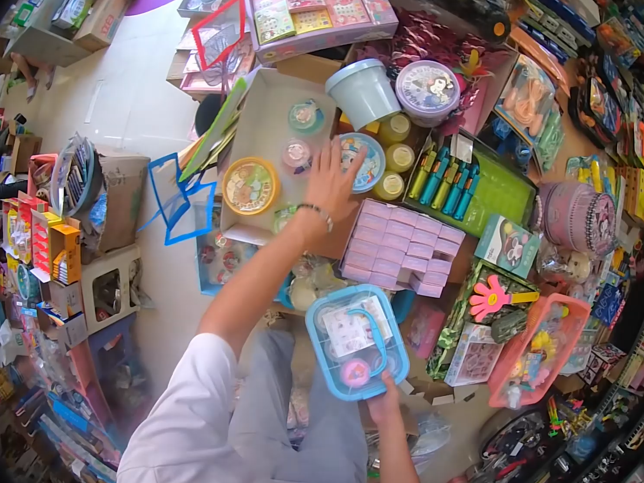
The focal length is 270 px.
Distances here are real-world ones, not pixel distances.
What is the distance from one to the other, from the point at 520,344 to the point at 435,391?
2.713 ft

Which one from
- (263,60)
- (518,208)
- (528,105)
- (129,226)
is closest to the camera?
(263,60)

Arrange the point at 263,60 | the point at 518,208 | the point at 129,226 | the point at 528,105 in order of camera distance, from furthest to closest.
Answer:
the point at 129,226
the point at 518,208
the point at 528,105
the point at 263,60

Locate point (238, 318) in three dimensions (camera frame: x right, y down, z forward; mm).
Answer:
(-117, 105, 348)

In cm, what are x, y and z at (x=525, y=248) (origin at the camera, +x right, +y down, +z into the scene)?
(55.3, 1.9, 57.4)

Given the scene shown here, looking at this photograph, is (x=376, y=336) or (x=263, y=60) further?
(x=376, y=336)

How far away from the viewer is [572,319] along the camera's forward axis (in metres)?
0.677

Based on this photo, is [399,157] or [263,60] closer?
[263,60]

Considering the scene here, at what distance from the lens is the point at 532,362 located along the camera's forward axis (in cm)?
61.1

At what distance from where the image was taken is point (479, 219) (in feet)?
2.018

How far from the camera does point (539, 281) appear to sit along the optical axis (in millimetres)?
631

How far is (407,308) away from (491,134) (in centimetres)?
60.9

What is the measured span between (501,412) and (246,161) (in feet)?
7.591

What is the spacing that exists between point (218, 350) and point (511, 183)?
83.8 centimetres

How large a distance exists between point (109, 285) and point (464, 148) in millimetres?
1606

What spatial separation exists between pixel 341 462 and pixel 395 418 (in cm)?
18.0

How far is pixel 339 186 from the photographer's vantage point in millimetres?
486

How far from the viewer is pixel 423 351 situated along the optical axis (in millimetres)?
817

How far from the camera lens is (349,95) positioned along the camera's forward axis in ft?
1.510

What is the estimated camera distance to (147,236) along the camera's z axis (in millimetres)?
1125

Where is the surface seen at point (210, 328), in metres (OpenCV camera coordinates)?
(-0.156, 0.119, 0.334)

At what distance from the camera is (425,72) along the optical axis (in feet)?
1.430

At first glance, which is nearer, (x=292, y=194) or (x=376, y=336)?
(x=376, y=336)
